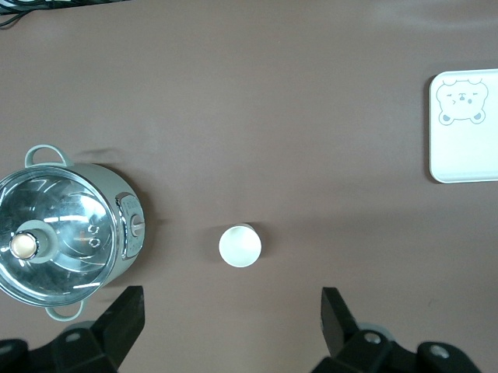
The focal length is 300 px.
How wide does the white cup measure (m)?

0.078 meters

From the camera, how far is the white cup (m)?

0.557 meters

